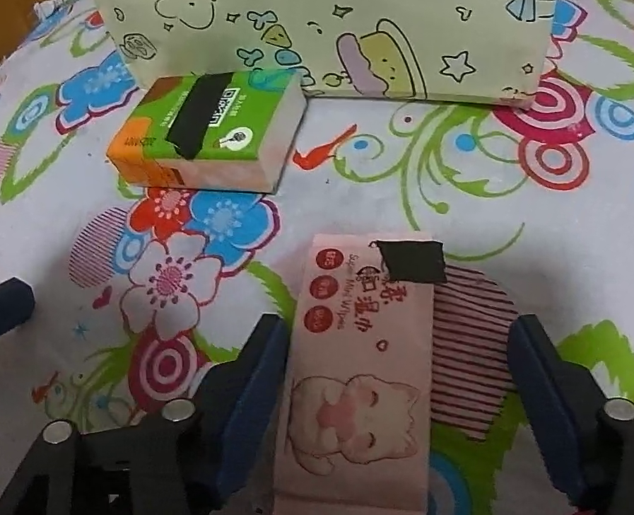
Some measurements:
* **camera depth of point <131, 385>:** 13.4 centimetres
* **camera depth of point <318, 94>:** 18.3 centimetres
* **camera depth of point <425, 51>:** 14.7 centimetres
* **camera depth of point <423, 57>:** 15.0 centimetres
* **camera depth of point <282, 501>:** 10.2 centimetres
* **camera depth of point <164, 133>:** 15.7 centimetres
